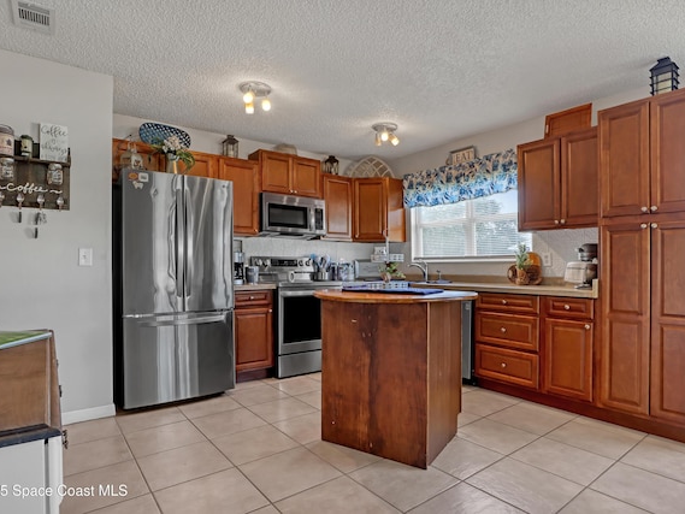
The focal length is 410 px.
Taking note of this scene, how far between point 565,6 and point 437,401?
2.26 meters

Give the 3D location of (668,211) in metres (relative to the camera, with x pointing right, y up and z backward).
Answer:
(2.06, 0.29, -2.57)

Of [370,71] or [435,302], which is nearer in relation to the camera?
[435,302]

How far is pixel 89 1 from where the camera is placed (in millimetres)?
2196

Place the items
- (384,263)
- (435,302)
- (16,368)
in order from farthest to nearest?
(384,263), (435,302), (16,368)

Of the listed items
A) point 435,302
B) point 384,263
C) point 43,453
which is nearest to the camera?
point 43,453

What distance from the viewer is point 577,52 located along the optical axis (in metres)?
2.66

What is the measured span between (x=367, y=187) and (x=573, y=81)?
99.5 inches

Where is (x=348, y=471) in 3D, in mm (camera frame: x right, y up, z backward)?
(32, -1131, -2176)

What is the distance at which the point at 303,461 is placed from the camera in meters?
2.30

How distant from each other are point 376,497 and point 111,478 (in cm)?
137

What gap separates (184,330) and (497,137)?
349 cm

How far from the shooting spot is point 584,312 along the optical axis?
9.64ft

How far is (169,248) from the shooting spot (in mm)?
3265

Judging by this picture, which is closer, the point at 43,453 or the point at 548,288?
the point at 43,453

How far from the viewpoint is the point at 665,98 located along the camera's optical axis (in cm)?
259

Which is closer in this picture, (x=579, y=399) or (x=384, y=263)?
(x=579, y=399)

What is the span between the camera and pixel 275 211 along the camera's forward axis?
4.41 metres

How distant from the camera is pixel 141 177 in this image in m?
3.16

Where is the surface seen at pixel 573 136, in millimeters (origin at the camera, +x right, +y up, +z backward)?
(1834, 955, -3238)

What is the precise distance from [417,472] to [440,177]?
332cm

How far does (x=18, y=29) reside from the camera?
8.06 feet

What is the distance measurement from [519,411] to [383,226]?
8.60 feet
